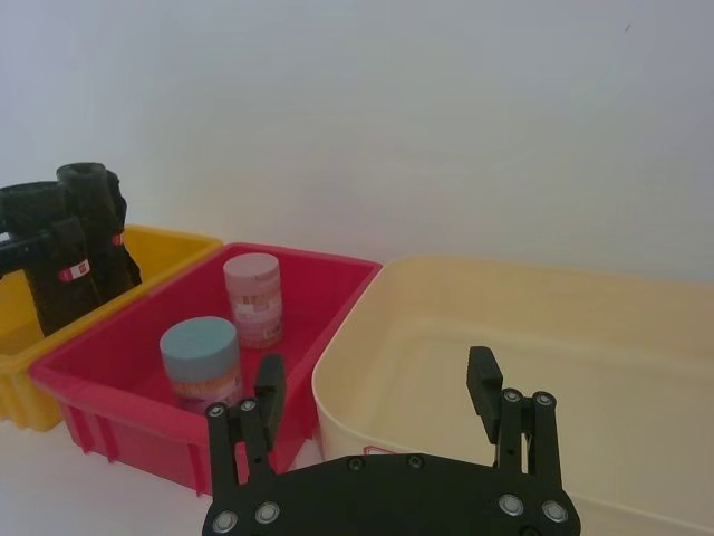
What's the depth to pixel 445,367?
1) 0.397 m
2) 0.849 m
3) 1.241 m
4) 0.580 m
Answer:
1) 0.397 m
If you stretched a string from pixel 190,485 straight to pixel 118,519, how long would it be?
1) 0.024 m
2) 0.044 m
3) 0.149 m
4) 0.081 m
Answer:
2) 0.044 m
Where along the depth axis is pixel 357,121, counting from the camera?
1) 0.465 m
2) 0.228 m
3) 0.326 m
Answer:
1) 0.465 m
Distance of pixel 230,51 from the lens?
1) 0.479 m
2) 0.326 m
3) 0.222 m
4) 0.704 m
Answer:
1) 0.479 m
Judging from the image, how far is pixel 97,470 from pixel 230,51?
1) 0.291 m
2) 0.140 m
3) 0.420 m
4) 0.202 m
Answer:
3) 0.420 m
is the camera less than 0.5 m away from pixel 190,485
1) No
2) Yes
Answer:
2) Yes
